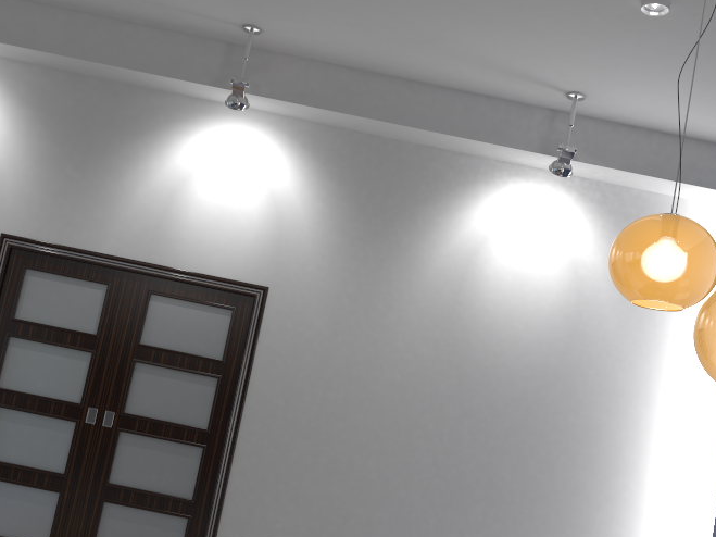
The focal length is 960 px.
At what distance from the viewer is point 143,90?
20.9 ft

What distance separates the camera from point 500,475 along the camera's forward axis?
20.1 ft

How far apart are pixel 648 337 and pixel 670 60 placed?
76.1 inches

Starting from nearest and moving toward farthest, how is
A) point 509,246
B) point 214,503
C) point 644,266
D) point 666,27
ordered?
point 644,266
point 666,27
point 214,503
point 509,246

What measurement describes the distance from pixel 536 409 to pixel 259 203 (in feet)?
7.34

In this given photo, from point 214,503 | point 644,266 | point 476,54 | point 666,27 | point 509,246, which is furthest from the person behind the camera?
point 509,246

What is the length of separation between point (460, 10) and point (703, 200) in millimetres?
2401

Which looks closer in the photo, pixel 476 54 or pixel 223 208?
pixel 476 54

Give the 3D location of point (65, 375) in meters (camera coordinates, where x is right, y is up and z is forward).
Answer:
(-1.87, -0.68, 6.08)

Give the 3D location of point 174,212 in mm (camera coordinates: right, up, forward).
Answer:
(-1197, 364, 6263)

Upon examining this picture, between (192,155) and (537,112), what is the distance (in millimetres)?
2241

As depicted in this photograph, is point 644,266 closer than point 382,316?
Yes

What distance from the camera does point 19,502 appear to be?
5.94 meters

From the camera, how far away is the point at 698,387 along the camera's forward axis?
6.31 meters

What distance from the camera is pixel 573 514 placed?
6.12 meters

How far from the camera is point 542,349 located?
20.6 ft

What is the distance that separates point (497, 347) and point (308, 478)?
1483mm

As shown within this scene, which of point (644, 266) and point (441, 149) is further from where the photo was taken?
point (441, 149)

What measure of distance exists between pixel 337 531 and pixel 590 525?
1.61 m

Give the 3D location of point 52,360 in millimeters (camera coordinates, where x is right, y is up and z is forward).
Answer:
(-1956, -588, 6097)

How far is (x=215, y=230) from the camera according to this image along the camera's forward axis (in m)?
6.26

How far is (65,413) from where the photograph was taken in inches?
238

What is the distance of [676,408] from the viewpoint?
6277 millimetres
